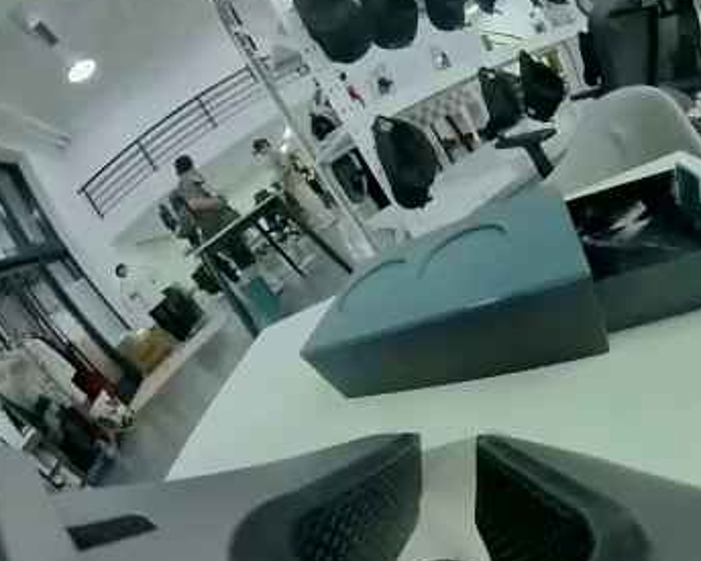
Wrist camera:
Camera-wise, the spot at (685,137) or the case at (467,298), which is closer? case at (467,298)
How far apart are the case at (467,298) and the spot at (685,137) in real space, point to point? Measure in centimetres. 75.6
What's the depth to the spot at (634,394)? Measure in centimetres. 11.9
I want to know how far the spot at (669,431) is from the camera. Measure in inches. 3.6
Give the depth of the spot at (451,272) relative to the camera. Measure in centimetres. 22.9
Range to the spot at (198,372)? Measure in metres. 4.189
